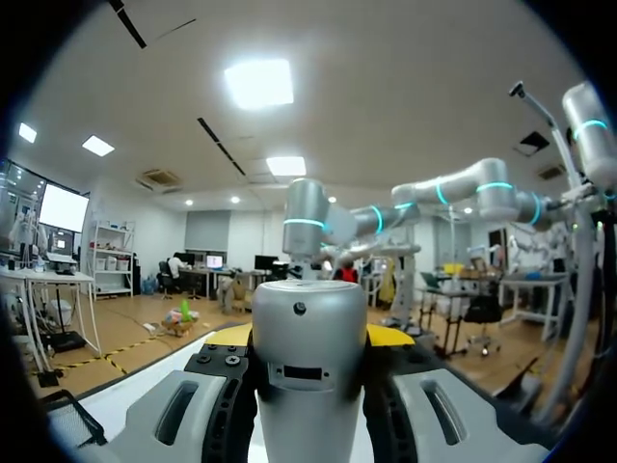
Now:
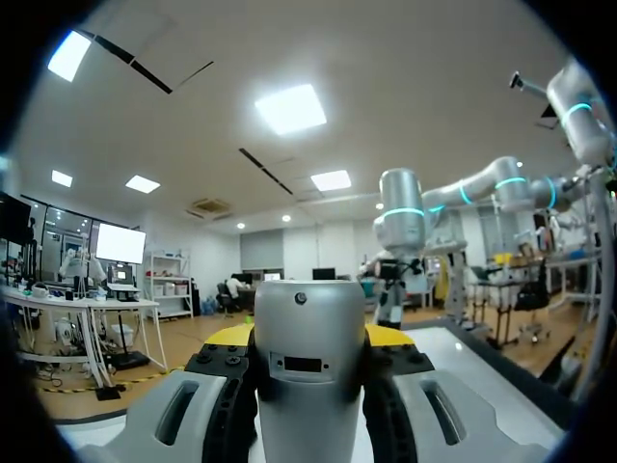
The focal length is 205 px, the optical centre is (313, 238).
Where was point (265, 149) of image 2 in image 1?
[225, 122]
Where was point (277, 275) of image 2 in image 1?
[220, 258]
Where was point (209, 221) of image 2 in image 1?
[158, 194]
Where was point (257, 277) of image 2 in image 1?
[200, 258]
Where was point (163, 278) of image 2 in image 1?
[106, 251]
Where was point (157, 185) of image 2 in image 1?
[112, 149]
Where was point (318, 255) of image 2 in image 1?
[263, 241]
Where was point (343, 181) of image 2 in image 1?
[298, 169]
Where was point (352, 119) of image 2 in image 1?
[321, 104]
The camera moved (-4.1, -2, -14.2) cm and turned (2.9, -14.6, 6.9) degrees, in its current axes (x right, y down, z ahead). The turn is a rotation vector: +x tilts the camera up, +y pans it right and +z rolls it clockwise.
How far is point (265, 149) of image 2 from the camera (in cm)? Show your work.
Same point in image 1: (225, 122)
Lens distortion: too large to triangulate
Depth by eye ≈ 249.0 cm
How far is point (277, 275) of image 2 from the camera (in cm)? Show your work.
Same point in image 1: (220, 258)
Lens distortion: too large to triangulate
Depth by eye ≈ 530.3 cm
